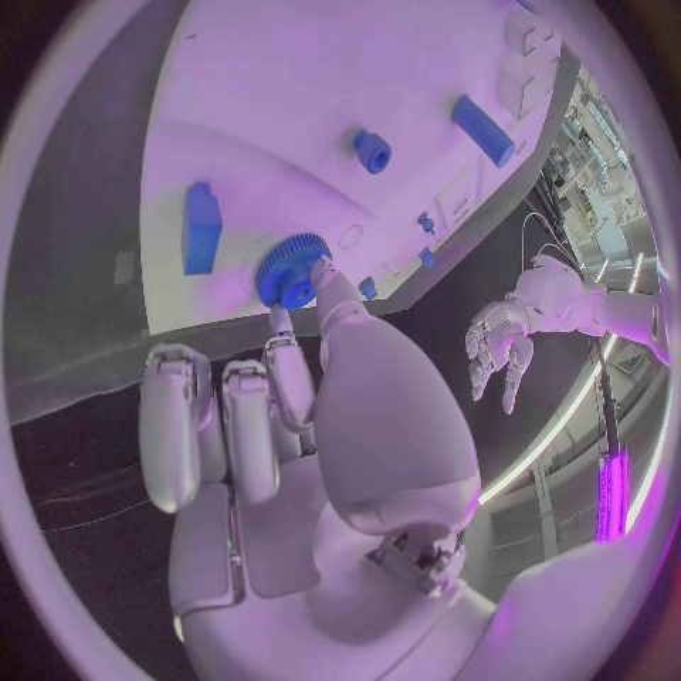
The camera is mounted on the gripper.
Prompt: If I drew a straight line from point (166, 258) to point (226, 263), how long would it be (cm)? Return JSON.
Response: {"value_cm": 3.6}

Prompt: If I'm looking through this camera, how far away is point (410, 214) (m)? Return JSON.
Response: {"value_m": 0.171}

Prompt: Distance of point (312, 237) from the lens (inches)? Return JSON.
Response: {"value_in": 4.8}

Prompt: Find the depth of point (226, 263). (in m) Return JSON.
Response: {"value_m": 0.101}

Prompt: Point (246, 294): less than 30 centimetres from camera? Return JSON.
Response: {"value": true}

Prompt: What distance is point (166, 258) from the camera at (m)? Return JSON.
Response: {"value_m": 0.070}

